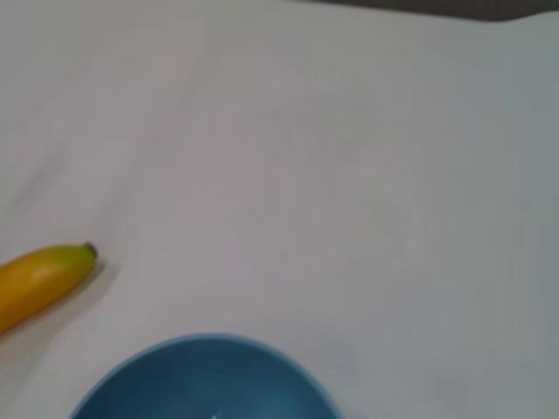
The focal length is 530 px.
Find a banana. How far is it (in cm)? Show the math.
Position in the image: (41, 275)
Opposite edges: (25, 254), (53, 300)
Size in pixels = √((53 − 25)² + (300 − 254)²) = 54 px
Actual size ≈ 3.5 cm
Distance from the camera = focal length × actual size / size in pixels = 530 × 3.5 / 54 = 34.4 cm
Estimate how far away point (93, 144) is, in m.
0.441
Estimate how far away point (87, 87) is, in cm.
48.4
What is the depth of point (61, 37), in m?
0.535
